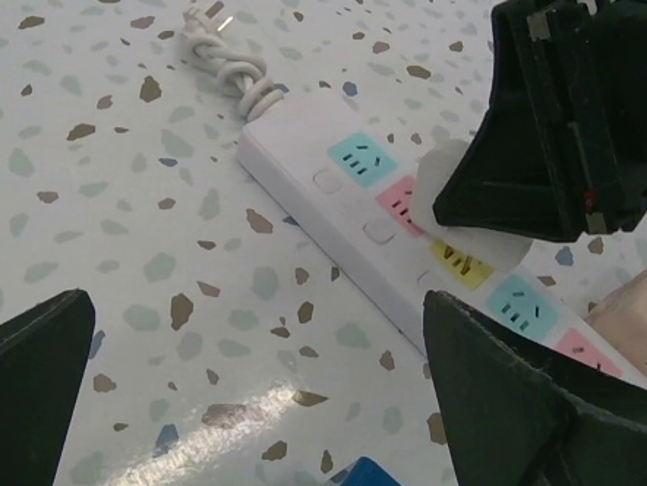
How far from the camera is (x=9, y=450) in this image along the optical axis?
0.102 metres

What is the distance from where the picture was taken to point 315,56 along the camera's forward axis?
439 mm

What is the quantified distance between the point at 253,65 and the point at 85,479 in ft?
0.898

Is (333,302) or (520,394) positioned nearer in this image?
(520,394)

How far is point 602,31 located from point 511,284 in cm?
16.1

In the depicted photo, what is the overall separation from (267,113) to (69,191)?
12.6 cm

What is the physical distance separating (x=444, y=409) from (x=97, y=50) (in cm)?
35.1

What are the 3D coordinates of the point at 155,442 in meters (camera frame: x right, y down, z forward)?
(-0.077, 0.091, 0.260)

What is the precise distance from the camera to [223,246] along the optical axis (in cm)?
32.5

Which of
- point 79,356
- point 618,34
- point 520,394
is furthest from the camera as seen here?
point 618,34

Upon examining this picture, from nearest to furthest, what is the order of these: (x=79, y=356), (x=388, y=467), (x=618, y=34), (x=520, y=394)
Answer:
(x=520, y=394)
(x=79, y=356)
(x=618, y=34)
(x=388, y=467)

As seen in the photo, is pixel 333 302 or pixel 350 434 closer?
pixel 350 434

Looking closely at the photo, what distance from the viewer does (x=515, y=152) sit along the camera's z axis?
0.828 feet

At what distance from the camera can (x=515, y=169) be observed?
257mm

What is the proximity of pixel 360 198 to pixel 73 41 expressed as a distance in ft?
0.751

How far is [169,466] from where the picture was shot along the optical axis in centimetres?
25.7

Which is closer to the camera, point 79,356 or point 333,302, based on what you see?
point 79,356

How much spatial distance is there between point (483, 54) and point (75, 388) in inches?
18.42

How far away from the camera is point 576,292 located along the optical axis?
38.3 centimetres

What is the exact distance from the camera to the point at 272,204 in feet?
1.151

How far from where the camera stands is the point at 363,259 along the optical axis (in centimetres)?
31.4

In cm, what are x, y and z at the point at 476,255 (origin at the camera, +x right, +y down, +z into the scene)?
(8.2, 0.6, 31.6)

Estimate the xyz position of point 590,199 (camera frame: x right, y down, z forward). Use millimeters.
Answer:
(104, -17, 228)
